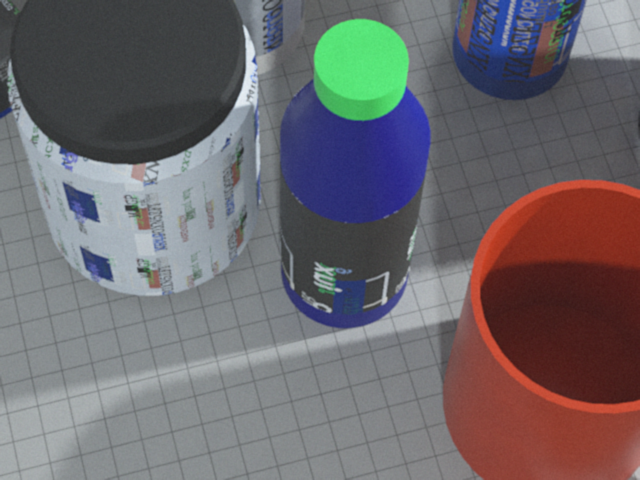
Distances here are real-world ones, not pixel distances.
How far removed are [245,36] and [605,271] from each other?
0.17 m

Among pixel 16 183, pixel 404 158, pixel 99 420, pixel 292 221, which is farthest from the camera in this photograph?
pixel 16 183

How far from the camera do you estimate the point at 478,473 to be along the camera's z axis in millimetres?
632

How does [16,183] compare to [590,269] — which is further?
[16,183]

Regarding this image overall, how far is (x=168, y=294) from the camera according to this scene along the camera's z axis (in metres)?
0.66

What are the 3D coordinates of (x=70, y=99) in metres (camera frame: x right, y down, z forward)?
(-0.085, -0.048, 0.558)

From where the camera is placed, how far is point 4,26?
2.201 feet

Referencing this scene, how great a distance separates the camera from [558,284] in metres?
0.64

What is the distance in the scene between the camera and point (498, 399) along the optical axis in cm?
56.0

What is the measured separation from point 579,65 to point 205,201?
0.20 metres

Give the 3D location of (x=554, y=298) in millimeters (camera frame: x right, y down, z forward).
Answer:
(94, 23, 654)

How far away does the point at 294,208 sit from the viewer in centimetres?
58.3

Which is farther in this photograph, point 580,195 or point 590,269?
point 590,269

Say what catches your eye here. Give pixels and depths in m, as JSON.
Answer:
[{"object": "bottle", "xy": [351, 178], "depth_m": 0.549}]

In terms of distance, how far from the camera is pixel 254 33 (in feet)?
2.22

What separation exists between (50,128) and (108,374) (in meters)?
0.13

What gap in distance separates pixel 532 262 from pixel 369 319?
0.07 metres

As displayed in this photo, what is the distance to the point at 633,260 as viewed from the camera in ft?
1.98
